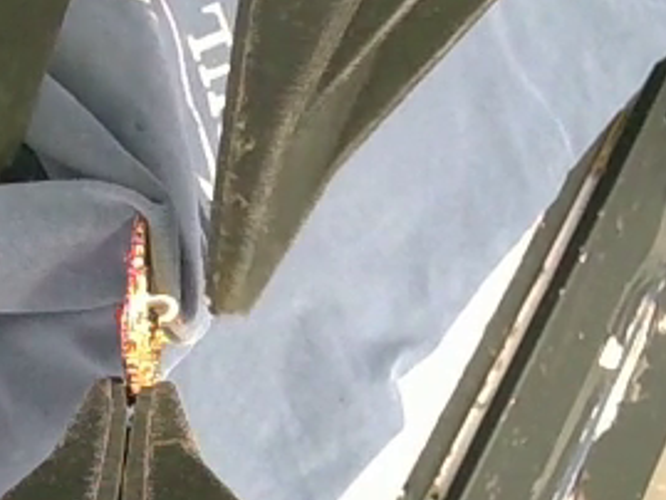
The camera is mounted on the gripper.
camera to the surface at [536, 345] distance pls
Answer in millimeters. 467 mm
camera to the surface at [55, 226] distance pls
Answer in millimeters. 160 mm
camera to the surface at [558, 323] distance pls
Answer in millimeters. 478 mm
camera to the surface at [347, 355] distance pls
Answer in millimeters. 370 mm
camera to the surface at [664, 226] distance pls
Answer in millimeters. 534 mm
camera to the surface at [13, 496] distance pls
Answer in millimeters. 94 mm
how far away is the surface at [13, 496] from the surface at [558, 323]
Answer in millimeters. 407 mm
